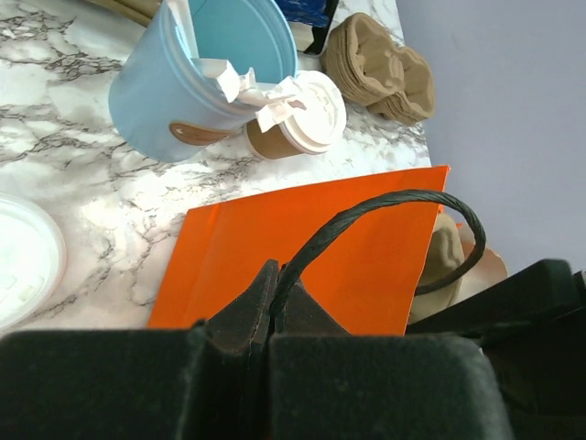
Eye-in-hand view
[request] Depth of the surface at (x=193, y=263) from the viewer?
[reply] approximately 0.308 metres
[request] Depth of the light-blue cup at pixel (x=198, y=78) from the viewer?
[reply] approximately 0.233 metres
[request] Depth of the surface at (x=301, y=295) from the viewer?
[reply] approximately 0.104 metres
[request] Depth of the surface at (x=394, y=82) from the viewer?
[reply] approximately 0.526 metres
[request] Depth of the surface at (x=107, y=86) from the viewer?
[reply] approximately 0.341 metres
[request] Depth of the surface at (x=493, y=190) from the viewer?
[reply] approximately 0.685 metres
